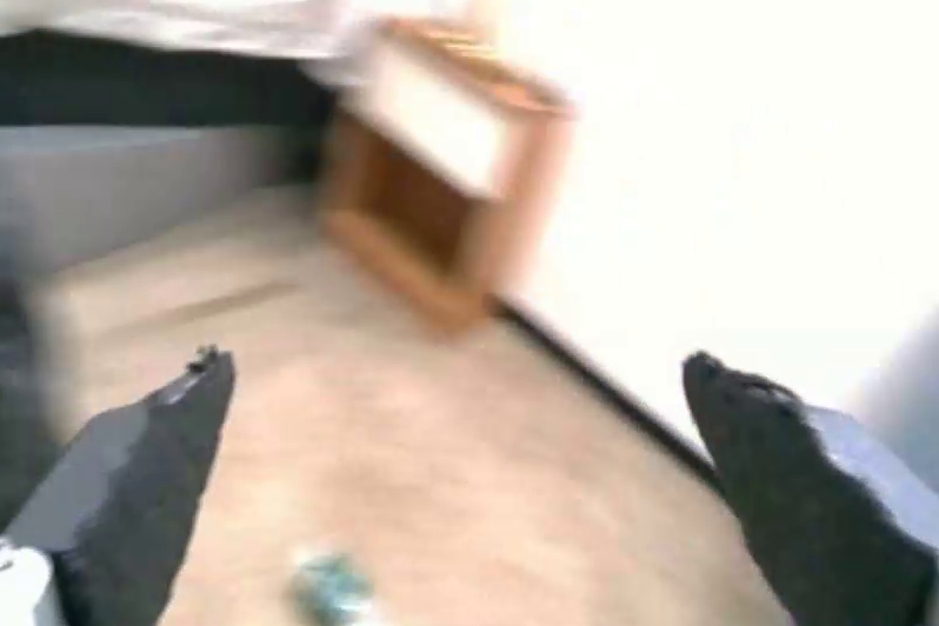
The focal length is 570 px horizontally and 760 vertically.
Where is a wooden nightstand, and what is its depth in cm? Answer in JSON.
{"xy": [448, 142], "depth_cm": 121.3}
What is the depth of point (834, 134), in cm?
114.2
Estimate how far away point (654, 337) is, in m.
1.388
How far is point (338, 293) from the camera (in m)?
1.292
